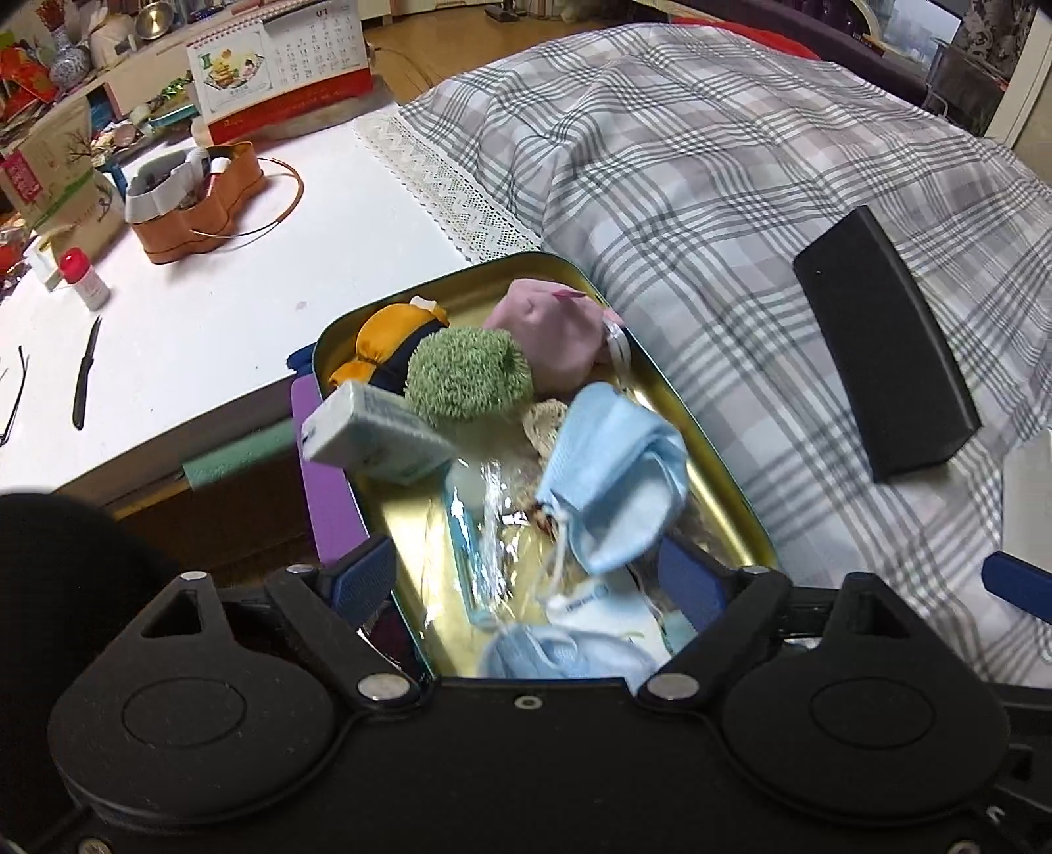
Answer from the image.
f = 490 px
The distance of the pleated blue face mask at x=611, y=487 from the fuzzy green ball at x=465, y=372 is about 0.086 m.
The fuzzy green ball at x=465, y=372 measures 0.063 m across.
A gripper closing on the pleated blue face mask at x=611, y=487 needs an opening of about 0.062 m.
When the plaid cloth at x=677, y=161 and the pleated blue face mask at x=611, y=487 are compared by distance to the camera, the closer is the pleated blue face mask.
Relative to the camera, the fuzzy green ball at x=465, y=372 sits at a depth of 0.229 m.
